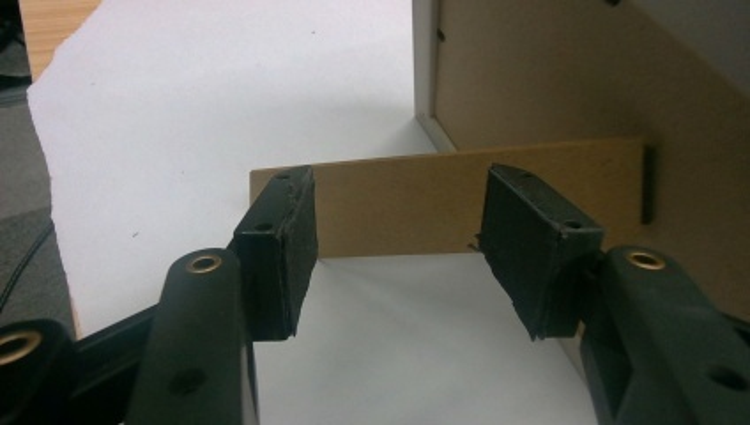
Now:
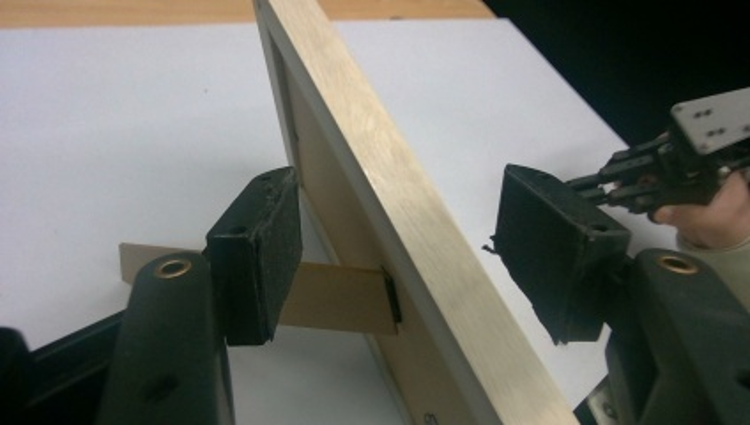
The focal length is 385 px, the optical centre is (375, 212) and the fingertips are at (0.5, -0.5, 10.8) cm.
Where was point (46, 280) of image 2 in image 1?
[178, 219]
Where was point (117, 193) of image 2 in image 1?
[238, 133]
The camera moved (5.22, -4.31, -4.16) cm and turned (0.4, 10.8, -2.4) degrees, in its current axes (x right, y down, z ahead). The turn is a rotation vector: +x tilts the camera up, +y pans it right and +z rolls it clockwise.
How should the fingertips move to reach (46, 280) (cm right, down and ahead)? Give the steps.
In image 1: (178, 219)
Lens distortion: small
Corrected for the turn = (178, 219) rotated by (-0.4, -10.8, 2.4) degrees = (75, 212)
Parallax in y = 212 - 280 = -68 px
Pixels from centre = 212 - 212 = 0 px
Depth = (focal length × move down - pixels from centre × move ahead) / parallax = (385 × (-4.31) - 0 × (-4.16)) / (-68) = (-1659.35 - 0) / (-68) = -1659.35 / (-68) = 24.4 cm
Right of the camera = (x - centre x) × depth / focal length = (46 - 375) × 24.4 / 385 = -20.9 cm
Down from the camera = (y - centre y) × depth / focal length = (280 - 212) × 24.4 / 385 = 4.3 cm
Offset = (right, down, depth) - fingertips = (-20.9, 4.3, 24.4) - (0.5, -0.5, 10.8) = (-21.4, 4.8, 13.6) cm
Between the fingers? no
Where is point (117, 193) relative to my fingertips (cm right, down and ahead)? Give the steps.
In image 1: (238, 133)
Lens distortion: small
Corrected for the turn = (238, 133) rotated by (-0.4, -10.8, 2.4) degrees = (153, 121)
Parallax in y = 121 - 193 = -72 px
Pixels from centre = 121 - 212 = -91 px
Depth = (focal length × move down - pixels from centre × move ahead) / parallax = (385 × (-4.31) - (-91) × (-4.16)) / (-72) = (-1659.35 - 378.56) / (-72) = -2037.91 / (-72) = 28.3 cm
Right of the camera = (x - centre x) × depth / focal length = (117 - 375) × 28.3 / 385 = -19.0 cm
Down from the camera = (y - centre y) × depth / focal length = (193 - 212) × 28.3 / 385 = -1.4 cm
Offset = (right, down, depth) - fingertips = (-19.0, -1.4, 28.3) - (0.5, -0.5, 10.8) = (-19.5, -0.9, 17.5) cm
Between the fingers? no
